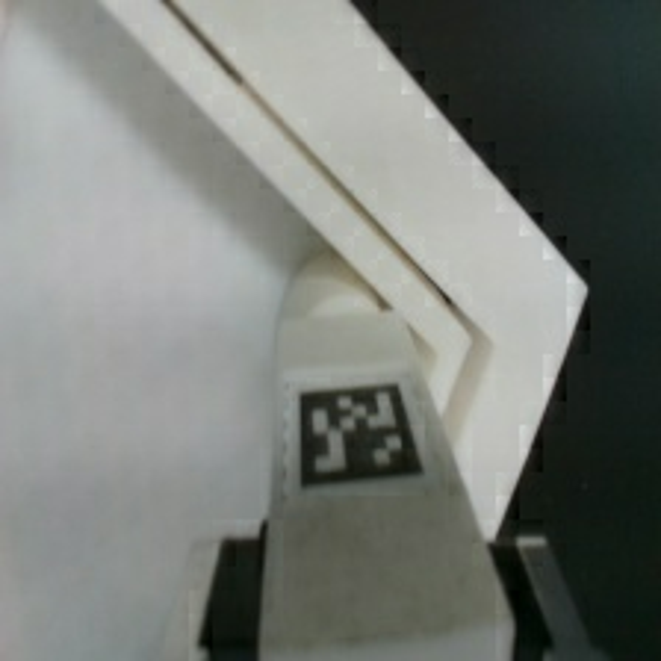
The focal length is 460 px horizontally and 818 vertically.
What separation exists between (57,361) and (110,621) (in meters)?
0.05

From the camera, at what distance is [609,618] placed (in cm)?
18.4

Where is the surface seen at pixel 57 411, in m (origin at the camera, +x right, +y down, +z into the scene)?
(-0.082, 0.014, 0.138)

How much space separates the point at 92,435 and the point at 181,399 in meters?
0.03

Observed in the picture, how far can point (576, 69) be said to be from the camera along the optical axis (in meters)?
0.15

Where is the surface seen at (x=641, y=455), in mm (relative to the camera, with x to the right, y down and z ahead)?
(114, 27, 173)

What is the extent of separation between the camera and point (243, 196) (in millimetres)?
135

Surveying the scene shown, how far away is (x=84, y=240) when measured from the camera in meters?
0.13

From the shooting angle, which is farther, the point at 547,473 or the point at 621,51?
the point at 547,473

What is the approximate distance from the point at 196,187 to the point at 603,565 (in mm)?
167

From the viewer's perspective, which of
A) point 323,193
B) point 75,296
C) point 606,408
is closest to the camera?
point 323,193

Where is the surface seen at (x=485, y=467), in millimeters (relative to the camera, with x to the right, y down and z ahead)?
(42, 22, 129)

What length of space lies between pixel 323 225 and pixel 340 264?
2.0 centimetres

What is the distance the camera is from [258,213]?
0.14 m

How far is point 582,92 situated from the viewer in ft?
0.48

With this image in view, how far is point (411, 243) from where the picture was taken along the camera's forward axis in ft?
0.38

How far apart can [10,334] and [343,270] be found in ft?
0.31

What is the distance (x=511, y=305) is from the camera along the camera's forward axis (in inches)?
4.81

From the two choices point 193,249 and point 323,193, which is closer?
point 323,193

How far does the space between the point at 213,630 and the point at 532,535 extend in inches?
5.33

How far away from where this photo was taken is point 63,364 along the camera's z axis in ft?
0.45

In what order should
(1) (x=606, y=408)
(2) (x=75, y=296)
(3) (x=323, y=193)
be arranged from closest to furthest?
(3) (x=323, y=193), (2) (x=75, y=296), (1) (x=606, y=408)

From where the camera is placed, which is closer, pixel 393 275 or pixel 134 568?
pixel 393 275
